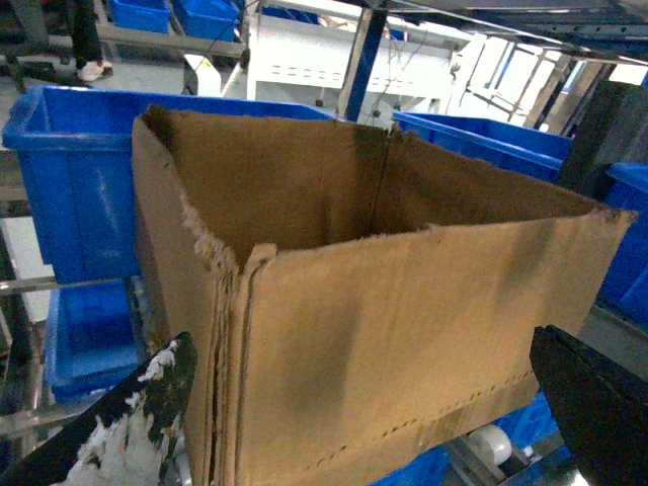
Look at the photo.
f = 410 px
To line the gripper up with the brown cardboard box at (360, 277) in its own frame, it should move 0.4cm right and 3.3cm down.
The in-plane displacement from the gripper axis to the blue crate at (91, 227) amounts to 27.0cm left and 13.2cm down.
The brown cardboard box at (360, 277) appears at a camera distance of 18.4cm.
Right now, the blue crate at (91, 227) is 44.1cm from the gripper tips.
